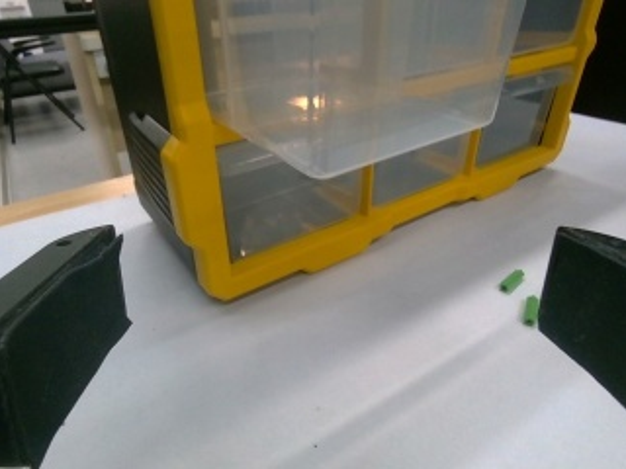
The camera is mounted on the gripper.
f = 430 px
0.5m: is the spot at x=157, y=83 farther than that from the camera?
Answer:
nope
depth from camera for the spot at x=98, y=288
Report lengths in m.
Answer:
0.078m
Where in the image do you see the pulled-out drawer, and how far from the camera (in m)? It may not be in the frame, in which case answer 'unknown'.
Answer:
x=351, y=81, 0.170m
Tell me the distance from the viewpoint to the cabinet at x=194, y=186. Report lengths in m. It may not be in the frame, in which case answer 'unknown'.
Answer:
0.222m
